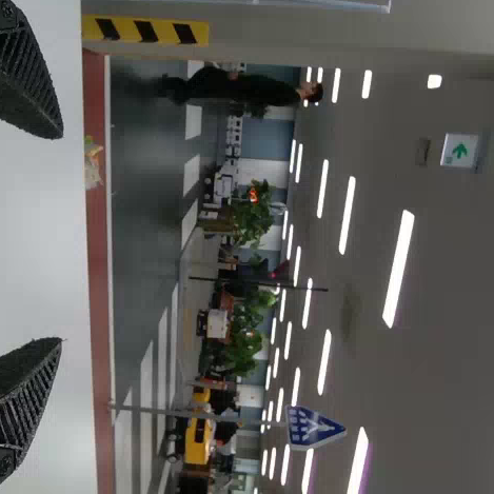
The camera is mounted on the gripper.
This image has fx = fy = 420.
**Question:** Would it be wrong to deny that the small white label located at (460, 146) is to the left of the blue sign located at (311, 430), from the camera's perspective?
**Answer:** No

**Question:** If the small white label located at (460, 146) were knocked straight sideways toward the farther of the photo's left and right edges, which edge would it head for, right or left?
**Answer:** Left

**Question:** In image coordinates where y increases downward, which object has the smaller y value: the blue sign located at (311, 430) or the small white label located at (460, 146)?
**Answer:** The small white label

